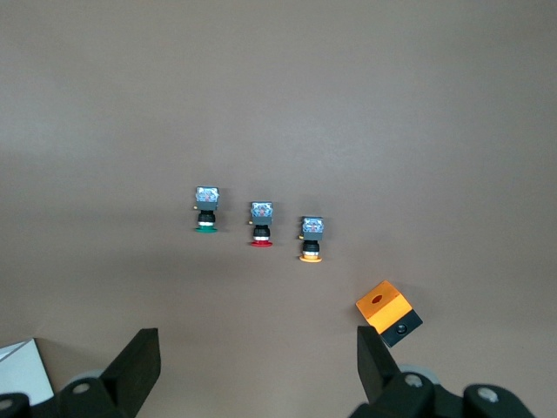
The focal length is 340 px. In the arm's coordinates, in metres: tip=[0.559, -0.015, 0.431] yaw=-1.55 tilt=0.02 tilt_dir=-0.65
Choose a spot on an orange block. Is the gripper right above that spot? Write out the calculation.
Orange block: pixel (388, 311)
Going straight down, the gripper lands at: (268, 222)
Gap right in the picture ≈ 0.193 m
Gap up in the picture ≈ -0.142 m
Picture right, in the arm's axes = (cos(yaw), sin(yaw)) = (cos(-1.55), sin(-1.55)) = (0.021, -1.000)
Picture up, in the arm's axes = (-sin(yaw), cos(yaw)) = (1.000, 0.021)
Move = gap right · picture right + gap up · picture up = 0.193 · (0.021, -1.000) + (-0.142) · (1.000, 0.021) = (-0.138, -0.196) m
Goal = tip + move = (0.559, -0.015) + (-0.138, -0.196) = (0.421, -0.211) m
Length of the move = √((-0.138)² + (-0.196)²) = 0.240 m
Lined up (within 0.02 m)? 0.240 ≥ 0.02, so no
